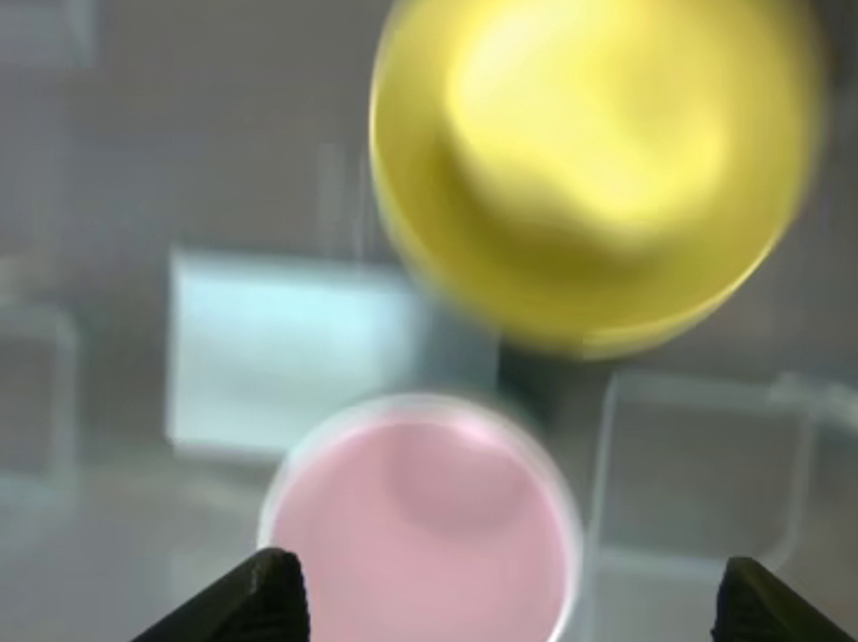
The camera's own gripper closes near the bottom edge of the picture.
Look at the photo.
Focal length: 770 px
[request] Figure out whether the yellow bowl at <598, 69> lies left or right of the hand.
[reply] right
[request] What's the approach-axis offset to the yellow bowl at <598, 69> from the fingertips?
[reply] 182 millimeters
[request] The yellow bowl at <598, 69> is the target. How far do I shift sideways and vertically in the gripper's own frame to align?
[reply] right 29 millimeters and up 48 millimeters
